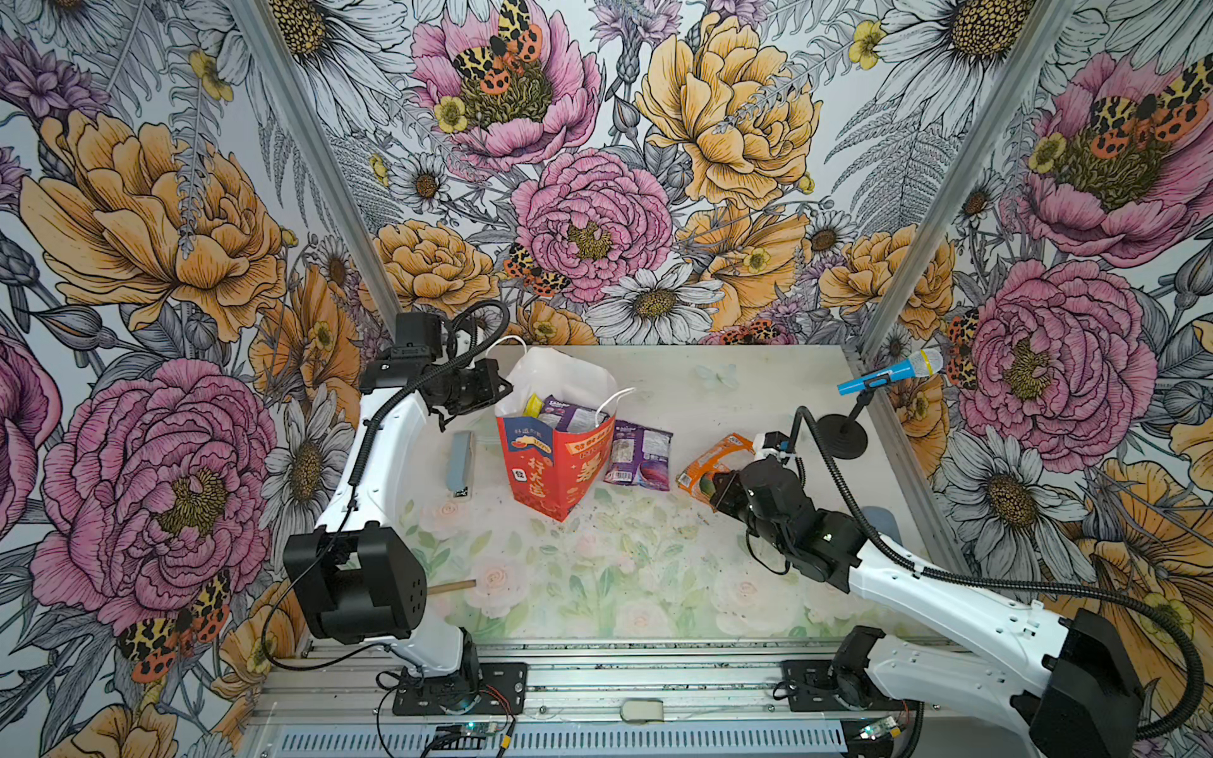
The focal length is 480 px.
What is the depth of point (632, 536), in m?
0.92
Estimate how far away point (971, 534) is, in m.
0.92
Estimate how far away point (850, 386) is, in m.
0.92
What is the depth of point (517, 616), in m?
0.83
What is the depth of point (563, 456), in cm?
79.0
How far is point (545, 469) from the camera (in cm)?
83.7
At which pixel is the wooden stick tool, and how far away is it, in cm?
(457, 585), 86.6 cm
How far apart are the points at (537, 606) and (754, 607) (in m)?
0.38
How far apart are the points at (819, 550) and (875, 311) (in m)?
0.84
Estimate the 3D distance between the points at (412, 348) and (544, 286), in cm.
54.2
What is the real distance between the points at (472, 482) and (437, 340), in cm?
40.6
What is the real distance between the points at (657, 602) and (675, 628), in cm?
5.2
